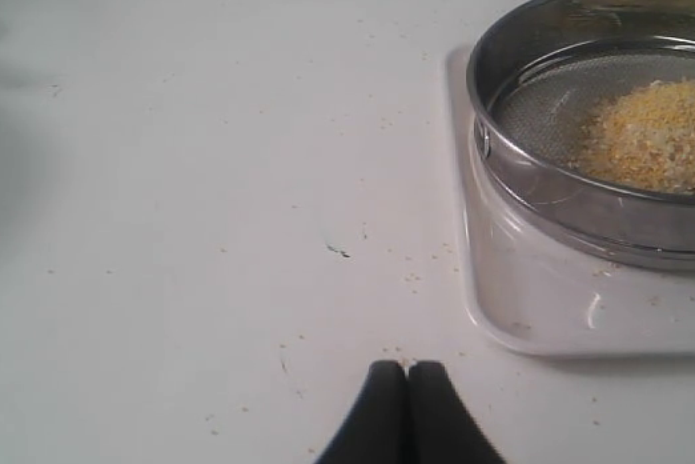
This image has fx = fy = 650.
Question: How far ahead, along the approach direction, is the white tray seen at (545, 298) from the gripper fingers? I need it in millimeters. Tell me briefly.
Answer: Still 169 mm.

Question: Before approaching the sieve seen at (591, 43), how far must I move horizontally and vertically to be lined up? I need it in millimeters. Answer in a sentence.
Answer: Shift it 125 mm to the right and 38 mm up.

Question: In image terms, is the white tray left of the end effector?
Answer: no

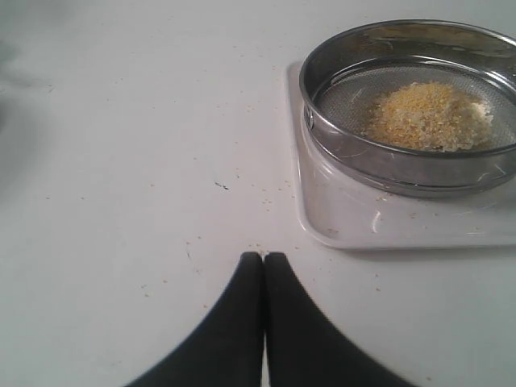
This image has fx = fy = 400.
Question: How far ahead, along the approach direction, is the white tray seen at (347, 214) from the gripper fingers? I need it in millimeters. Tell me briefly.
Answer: Still 169 mm.

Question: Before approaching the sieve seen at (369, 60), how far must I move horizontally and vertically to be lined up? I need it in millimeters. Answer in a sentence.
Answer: Shift it 119 mm to the right and 37 mm up.

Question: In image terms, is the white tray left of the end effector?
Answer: no

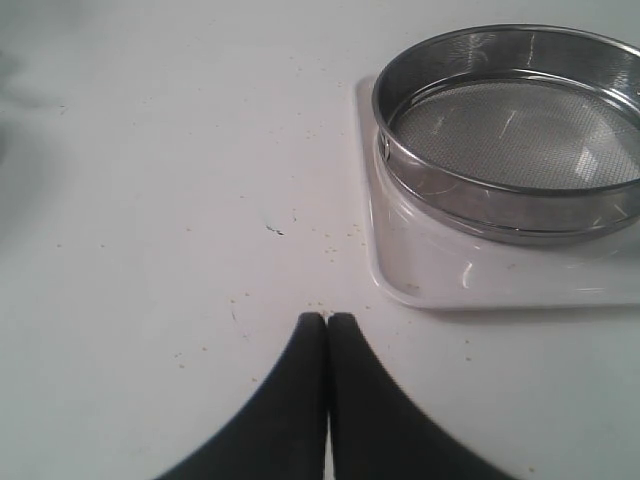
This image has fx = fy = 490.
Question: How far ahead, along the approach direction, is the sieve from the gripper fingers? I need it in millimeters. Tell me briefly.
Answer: Still 292 mm.

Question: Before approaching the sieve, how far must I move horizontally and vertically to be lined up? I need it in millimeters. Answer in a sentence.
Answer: Shift it 150 mm to the right and 5 mm up.

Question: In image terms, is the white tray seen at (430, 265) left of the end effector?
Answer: no

